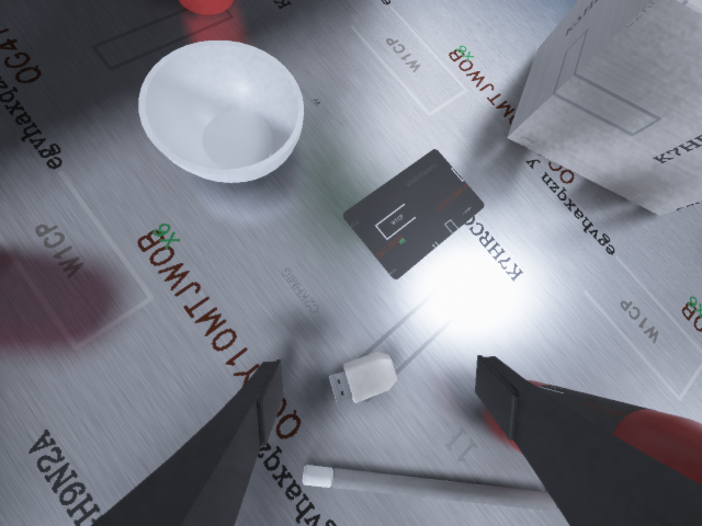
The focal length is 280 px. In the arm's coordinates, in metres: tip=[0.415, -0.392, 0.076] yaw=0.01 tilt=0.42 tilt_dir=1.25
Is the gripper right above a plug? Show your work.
Plug: at (363, 378)
Going straight down, the gripper lands at: (359, 361)
Error right in the image ~ 0.002 m
Error up in the image ~ -0.008 m
Image right, in the arm's axes = (cos(yaw), sin(yaw)) = (cos(0.01), sin(0.01)) = (1.000, 0.010)
Image up, in the arm's axes = (-sin(yaw), cos(yaw)) = (-0.010, 1.000)
Move = error right * image right + error up * image up = 0.002 * (1.000, 0.010) + (-0.008) * (-0.010, 1.000) = (0.002, -0.008) m
Target = tip + move = (0.415, -0.392) + (0.002, -0.008) = (0.417, -0.400) m
Length of the move = sqrt(0.002**2 + (-0.008)**2) = 0.008 m
Lined up (within 0.02 m)? 0.008 < 0.02, so yes
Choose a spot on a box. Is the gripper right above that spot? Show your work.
Box: at (621, 100)
Going straight down, the gripper lands at: (359, 361)
Error right in the image ~ 0.144 m
Error up in the image ~ 0.141 m
Image right, in the arm's axes = (cos(yaw), sin(yaw)) = (cos(0.01), sin(0.01)) = (1.000, 0.010)
Image up, in the arm's axes = (-sin(yaw), cos(yaw)) = (-0.010, 1.000)
Move = error right * image right + error up * image up = 0.144 * (1.000, 0.010) + 0.141 * (-0.010, 1.000) = (0.143, 0.142) m
Target = tip + move = (0.415, -0.392) + (0.143, 0.142) = (0.558, -0.250) m
Length of the move = sqrt(0.143**2 + 0.142**2) = 0.202 m
Lined up (within 0.02 m)? 0.202 >= 0.02, so no
